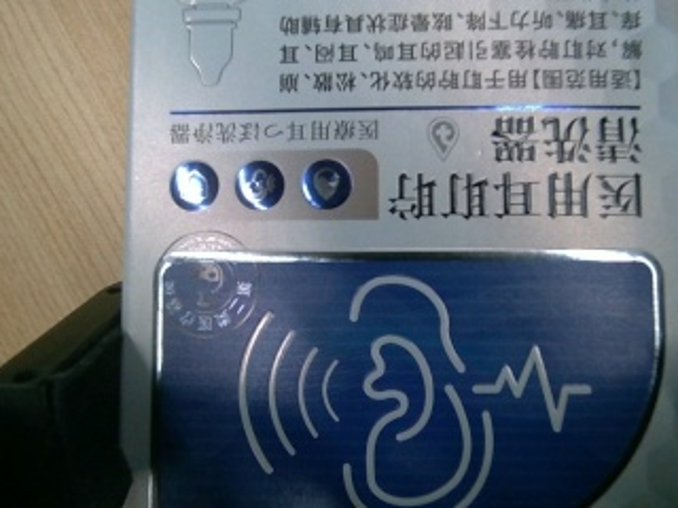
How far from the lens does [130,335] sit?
0.070 m

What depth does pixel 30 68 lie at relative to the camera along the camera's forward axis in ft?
0.368

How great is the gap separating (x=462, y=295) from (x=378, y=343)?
15 mm

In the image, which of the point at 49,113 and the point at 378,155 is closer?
the point at 378,155

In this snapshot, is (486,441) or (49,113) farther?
(49,113)

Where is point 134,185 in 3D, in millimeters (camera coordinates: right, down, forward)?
(-32, -11, 73)

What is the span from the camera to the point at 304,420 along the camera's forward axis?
6.7 cm

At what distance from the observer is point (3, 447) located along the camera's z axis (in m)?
0.056

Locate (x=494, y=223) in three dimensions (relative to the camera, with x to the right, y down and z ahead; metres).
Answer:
(0.024, -0.005, 0.070)

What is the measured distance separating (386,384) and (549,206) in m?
0.037

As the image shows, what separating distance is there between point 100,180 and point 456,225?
85 millimetres

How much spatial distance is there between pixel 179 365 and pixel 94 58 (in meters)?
0.084

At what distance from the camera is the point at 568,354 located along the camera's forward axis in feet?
0.220

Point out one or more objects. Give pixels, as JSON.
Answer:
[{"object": "carton", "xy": [401, 212]}]

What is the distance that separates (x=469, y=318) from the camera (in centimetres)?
6.8

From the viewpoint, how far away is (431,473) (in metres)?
0.065

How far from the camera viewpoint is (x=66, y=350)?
2.46 inches
